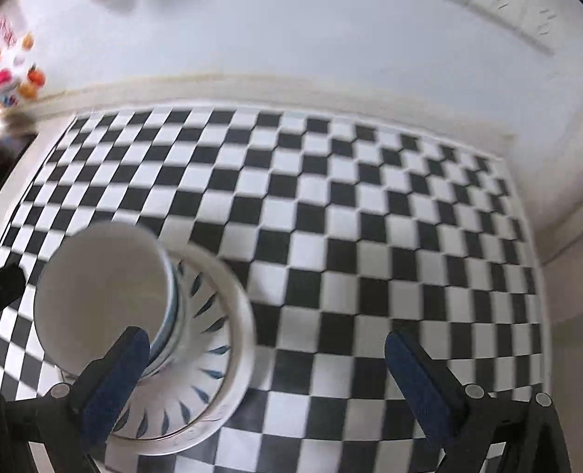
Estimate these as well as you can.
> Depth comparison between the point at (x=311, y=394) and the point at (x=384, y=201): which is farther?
the point at (x=384, y=201)
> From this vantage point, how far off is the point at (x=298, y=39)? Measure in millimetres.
333mm
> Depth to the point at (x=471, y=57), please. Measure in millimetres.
290mm
